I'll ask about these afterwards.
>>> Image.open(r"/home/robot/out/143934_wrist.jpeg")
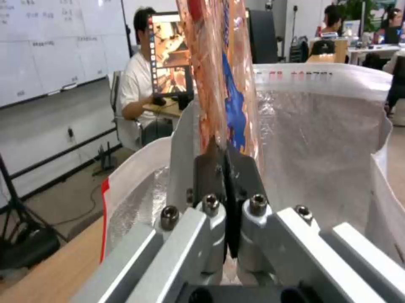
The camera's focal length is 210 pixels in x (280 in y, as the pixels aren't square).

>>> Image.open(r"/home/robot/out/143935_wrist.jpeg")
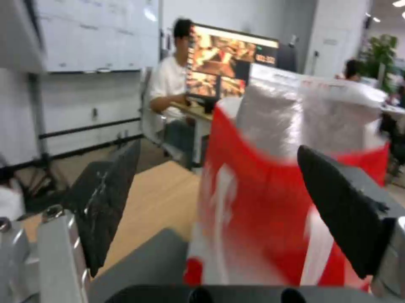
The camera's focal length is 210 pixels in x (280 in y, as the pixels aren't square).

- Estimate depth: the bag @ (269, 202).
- around 0.19 metres
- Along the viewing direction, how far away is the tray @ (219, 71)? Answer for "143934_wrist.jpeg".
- around 0.14 metres
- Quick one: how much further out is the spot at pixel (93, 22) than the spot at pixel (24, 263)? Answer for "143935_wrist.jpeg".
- around 2.34 metres
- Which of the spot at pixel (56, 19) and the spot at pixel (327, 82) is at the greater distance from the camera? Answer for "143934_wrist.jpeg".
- the spot at pixel (56, 19)
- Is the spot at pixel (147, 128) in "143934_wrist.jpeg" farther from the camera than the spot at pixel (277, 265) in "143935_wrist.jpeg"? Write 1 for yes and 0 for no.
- 1
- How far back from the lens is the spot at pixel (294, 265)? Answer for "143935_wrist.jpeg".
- around 0.19 metres
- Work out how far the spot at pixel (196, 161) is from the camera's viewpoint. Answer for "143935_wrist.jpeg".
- around 1.68 metres
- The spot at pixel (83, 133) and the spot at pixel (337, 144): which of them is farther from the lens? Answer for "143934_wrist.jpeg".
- the spot at pixel (83, 133)
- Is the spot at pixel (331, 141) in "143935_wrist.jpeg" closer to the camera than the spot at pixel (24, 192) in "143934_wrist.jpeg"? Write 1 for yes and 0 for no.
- 1
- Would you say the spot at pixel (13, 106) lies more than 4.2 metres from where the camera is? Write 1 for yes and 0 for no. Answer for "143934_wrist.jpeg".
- 0
